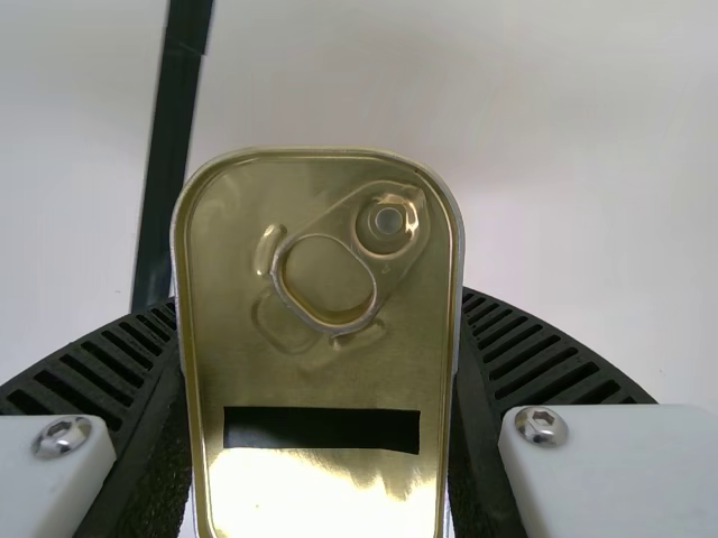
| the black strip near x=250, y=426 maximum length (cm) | 3.9 |
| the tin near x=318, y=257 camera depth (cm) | 8.4 |
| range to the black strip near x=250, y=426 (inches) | 3.5 |
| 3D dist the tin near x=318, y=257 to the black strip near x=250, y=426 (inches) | 1.5 |
